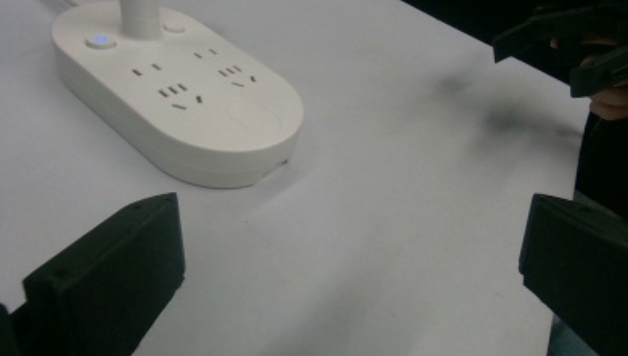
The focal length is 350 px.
### Tell me the distance between the camera and the surface at (28, 113).
roughly 20.1 cm

### i need the depth for the surface at (410, 133)
roughly 29.6 cm

### Looking at this photo, would you say the surface at (379, 233) is nearer to the camera than the surface at (580, 143)?
yes

### what's the gap in depth from the surface at (174, 353) to the surface at (97, 149)
roughly 5.7 cm

### Estimate the camera's range to the surface at (402, 199).
roughly 23.7 cm

